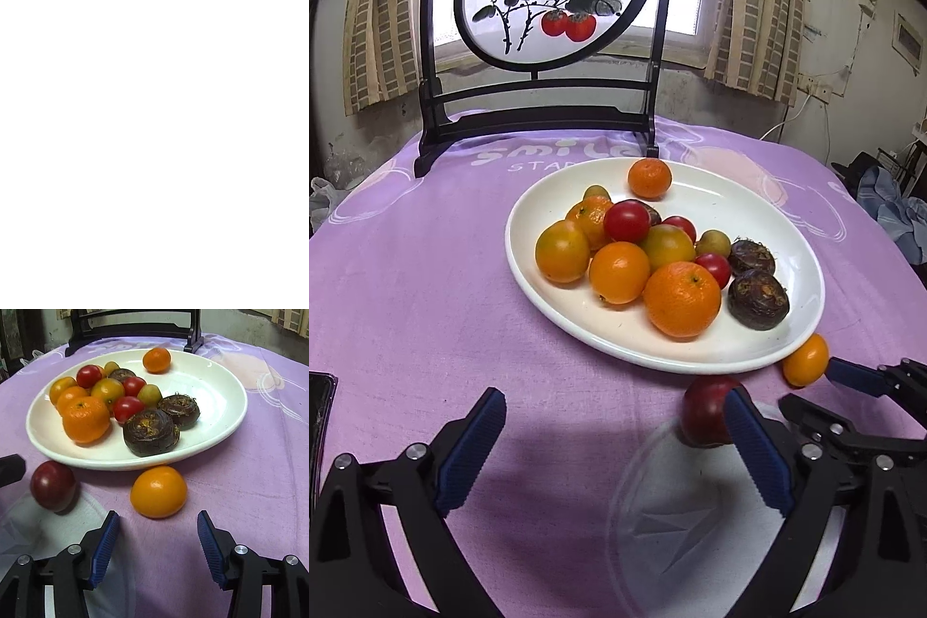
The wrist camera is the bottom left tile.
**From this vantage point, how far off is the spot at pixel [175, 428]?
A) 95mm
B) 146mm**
B

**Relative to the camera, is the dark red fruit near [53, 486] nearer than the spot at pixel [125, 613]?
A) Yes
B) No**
B

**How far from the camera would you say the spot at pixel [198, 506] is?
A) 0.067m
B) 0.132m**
B

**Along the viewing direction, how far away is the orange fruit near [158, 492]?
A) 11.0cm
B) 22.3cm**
A

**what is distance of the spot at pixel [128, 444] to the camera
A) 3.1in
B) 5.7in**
B

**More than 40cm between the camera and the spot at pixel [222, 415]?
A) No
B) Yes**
A

